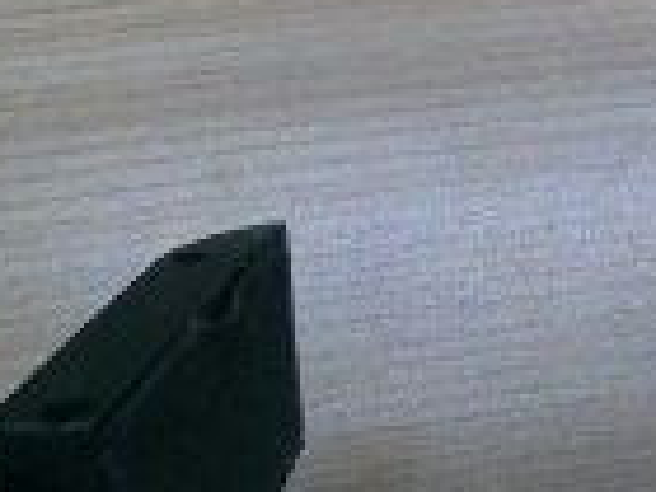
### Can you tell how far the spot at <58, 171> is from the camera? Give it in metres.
0.141 metres

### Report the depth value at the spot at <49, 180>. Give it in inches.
5.6 inches

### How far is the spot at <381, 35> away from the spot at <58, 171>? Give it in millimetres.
46 millimetres

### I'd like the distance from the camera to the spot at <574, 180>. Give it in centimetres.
13.0 centimetres

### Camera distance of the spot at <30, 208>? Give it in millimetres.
140 millimetres

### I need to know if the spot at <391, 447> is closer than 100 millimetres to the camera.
no

